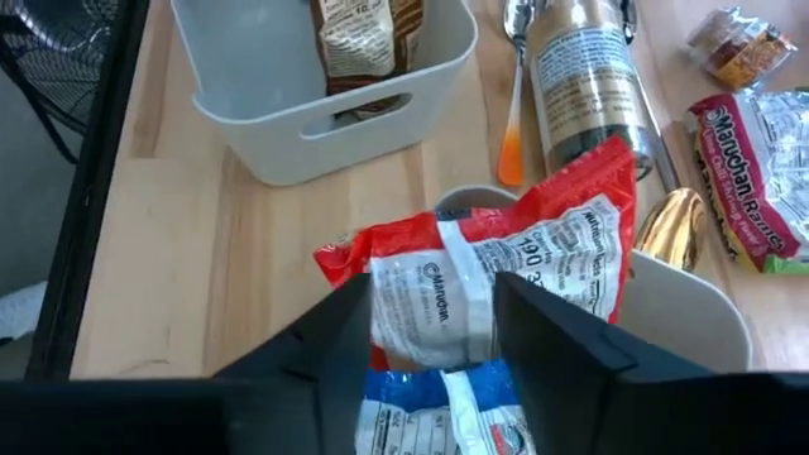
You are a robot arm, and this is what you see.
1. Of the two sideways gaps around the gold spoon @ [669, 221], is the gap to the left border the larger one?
Yes.
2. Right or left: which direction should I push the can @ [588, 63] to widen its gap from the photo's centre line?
Right.
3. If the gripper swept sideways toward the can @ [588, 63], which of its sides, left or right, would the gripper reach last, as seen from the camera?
Right.
